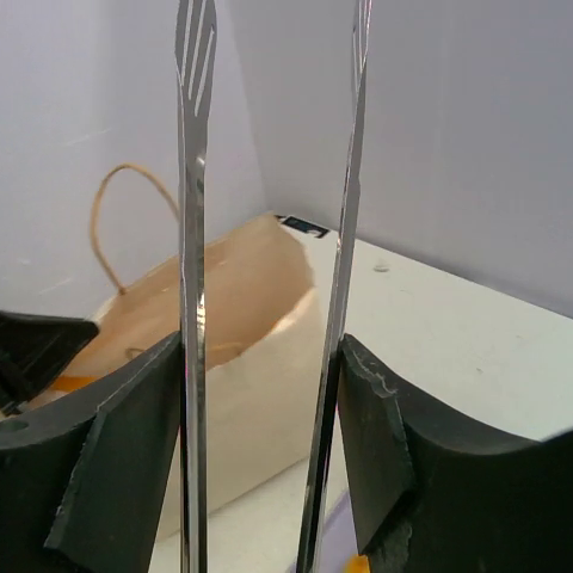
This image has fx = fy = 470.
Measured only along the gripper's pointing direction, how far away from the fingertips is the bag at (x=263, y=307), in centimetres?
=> 24.0
